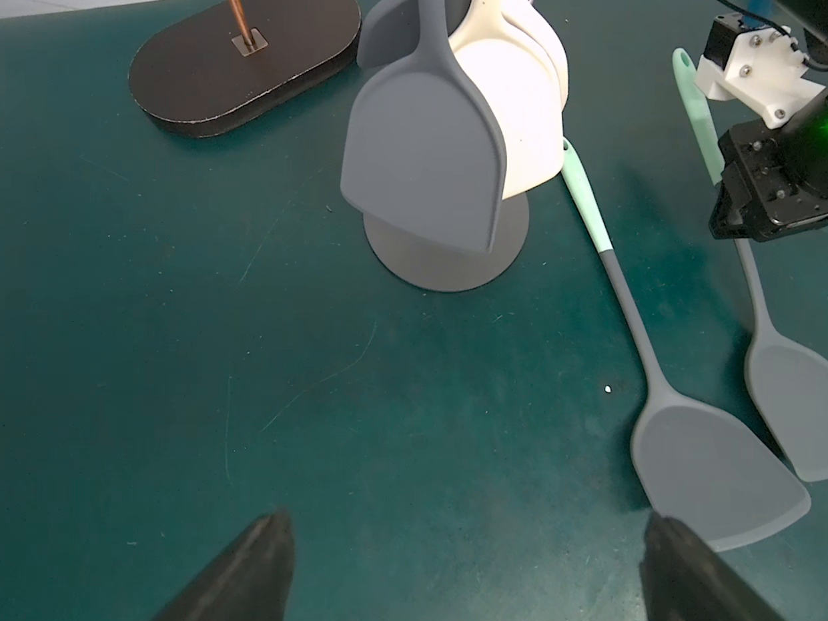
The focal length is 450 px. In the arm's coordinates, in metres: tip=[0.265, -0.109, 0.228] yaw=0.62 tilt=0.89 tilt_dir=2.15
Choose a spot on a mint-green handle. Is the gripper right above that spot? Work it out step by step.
Mint-green handle: pixel (574, 175)
Going straight down, the gripper lands at: (451, 518)
Gap right in the image ~ 0.104 m
Gap up in the image ~ 0.252 m
Image right, in the arm's axes = (cos(yaw), sin(yaw)) = (cos(0.62), sin(0.62)) = (0.814, 0.581)
Image up, in the arm's axes = (-sin(yaw), cos(yaw)) = (-0.581, 0.814)
Move = gap right * image right + gap up * image up = 0.104 * (0.814, 0.581) + 0.252 * (-0.581, 0.814) = (-0.062, 0.266) m
Target = tip + move = (0.265, -0.109) + (-0.062, 0.266) = (0.203, 0.157) m
Length of the move = sqrt((-0.062)**2 + 0.266**2) = 0.273 m
Lined up (within 0.02 m)? 0.273 >= 0.02, so no
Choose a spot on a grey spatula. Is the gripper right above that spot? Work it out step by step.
Grey spatula: pixel (423, 166)
Going straight down, the gripper lands at: (451, 518)
Gap right in the image ~ -0.019 m
Gap up in the image ~ 0.160 m
Image right, in the arm's axes = (cos(yaw), sin(yaw)) = (cos(0.62), sin(0.62)) = (0.814, 0.581)
Image up, in the arm's axes = (-sin(yaw), cos(yaw)) = (-0.581, 0.814)
Move = gap right * image right + gap up * image up = -0.019 * (0.814, 0.581) + 0.160 * (-0.581, 0.814) = (-0.108, 0.119) m
Target = tip + move = (0.265, -0.109) + (-0.108, 0.119) = (0.157, 0.010) m
Length of the move = sqrt((-0.108)**2 + 0.119**2) = 0.161 m
Lined up (within 0.02 m)? 0.161 >= 0.02, so no
